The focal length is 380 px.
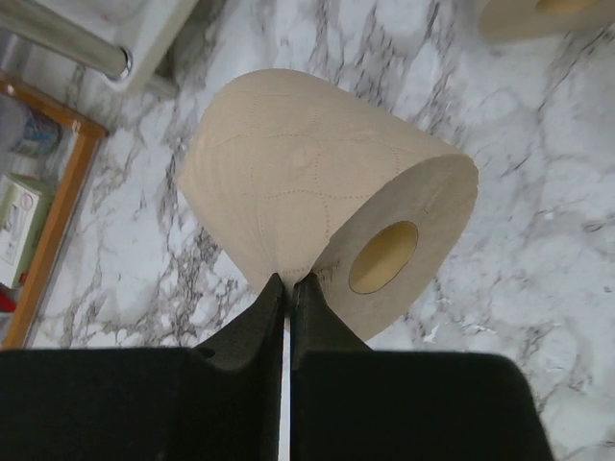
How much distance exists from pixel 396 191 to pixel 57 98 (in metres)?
0.448

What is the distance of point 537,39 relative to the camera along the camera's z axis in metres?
0.280

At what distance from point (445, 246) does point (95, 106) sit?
0.397 metres

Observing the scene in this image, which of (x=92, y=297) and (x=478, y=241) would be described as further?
(x=92, y=297)

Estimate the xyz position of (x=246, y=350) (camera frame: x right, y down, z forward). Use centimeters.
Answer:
(-1.3, 2.3, 7.6)

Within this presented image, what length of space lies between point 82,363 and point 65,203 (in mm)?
434

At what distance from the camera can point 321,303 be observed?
109 mm

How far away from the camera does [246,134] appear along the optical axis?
15.9cm

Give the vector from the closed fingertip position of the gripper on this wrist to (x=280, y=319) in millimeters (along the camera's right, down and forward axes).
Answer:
(-1, 3, -53)

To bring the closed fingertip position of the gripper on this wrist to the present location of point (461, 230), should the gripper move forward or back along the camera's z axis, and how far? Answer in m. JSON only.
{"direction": "forward", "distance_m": 0.042}

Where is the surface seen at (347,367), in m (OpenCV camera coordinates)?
(0.003, 0.011, 0.033)

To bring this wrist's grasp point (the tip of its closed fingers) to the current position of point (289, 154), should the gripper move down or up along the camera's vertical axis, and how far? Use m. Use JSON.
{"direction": "up", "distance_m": 0.050}

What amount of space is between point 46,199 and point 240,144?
0.332 metres

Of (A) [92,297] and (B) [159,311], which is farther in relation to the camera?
(A) [92,297]

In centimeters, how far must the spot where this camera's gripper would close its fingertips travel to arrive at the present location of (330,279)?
1.5

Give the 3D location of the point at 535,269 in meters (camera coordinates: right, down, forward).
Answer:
(0.173, 0.026, 0.288)

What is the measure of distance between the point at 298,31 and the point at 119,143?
219 millimetres

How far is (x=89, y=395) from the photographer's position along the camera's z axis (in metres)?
0.031

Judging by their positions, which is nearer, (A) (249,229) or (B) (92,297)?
(A) (249,229)

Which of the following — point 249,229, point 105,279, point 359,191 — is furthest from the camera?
point 105,279

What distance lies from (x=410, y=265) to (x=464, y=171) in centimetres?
5.3

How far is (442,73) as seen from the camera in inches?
11.84

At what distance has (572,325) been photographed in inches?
11.11

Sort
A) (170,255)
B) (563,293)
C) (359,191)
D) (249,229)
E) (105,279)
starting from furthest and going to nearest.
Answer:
(105,279) > (170,255) > (563,293) > (249,229) > (359,191)

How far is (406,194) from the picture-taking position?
0.472 feet

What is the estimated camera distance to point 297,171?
0.469 ft

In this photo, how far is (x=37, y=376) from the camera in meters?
0.032
